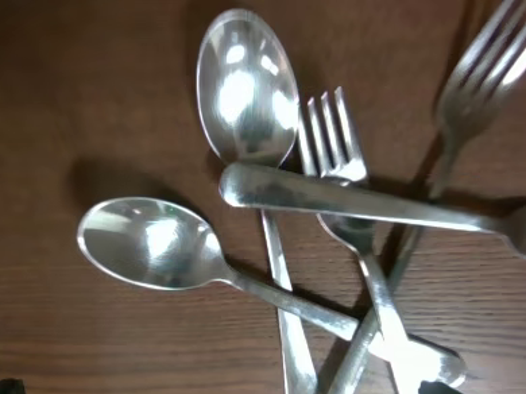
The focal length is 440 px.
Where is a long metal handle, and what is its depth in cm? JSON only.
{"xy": [312, 312], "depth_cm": 21.0}
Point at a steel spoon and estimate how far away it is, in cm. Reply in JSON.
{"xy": [147, 242], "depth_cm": 19.7}
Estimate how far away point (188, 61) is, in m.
0.19
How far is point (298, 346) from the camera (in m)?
0.21
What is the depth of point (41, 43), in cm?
19.4
